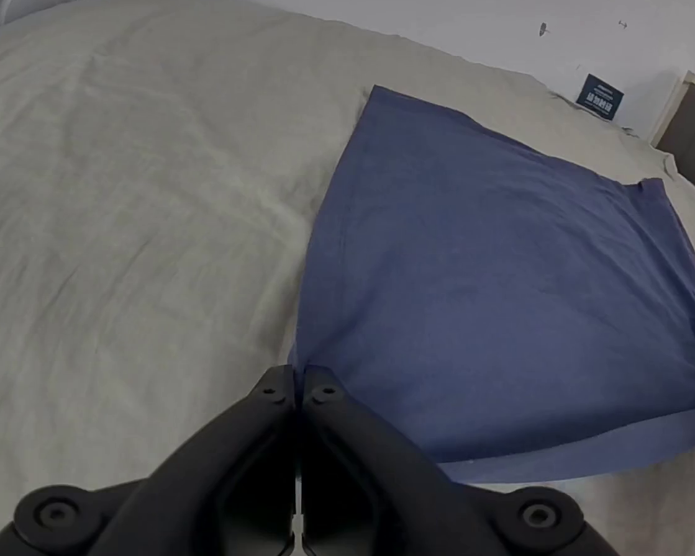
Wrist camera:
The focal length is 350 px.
Prompt: Answer this for the image: the spot at pixel [557, 91] closer to the camera than the spot at pixel [142, 445]? True or false?
Response: False

Prompt: Answer this for the image: the spot at pixel [107, 206] closer to the camera than the spot at pixel [387, 66]? True or false?
Response: True

Prompt: Answer this for the image: the spot at pixel [376, 149] closer to the camera than the spot at pixel [517, 36]? True or false?
Response: True

Prompt: What depth would a depth sensor at the camera report for the spot at pixel [510, 300]?
Response: 256 mm

Prompt: Work out how far the spot at pixel [517, 36] is from the spot at pixel [387, 66].
Response: 620 mm

Prompt: What's the spatial distance between the spot at pixel [107, 206] and the spot at pixel [376, 149]?
Response: 261 mm

